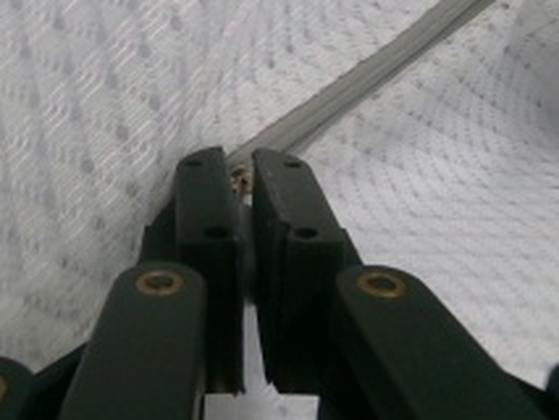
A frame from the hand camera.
Kindly provide the distance between the surface at x=326, y=161 and the surface at x=394, y=38. 4.4 centimetres
Measure the straight-line distance from the surface at x=213, y=229 to the surface at x=360, y=245. 6.2 centimetres
Distance from the surface at x=182, y=287 to the surface at x=266, y=263? 1.9 centimetres
If I'm looking through this camera, how far away is the surface at x=360, y=245? 14.2 centimetres
If I'm looking through this camera, how far away is the surface at x=326, y=161? 13.8 centimetres
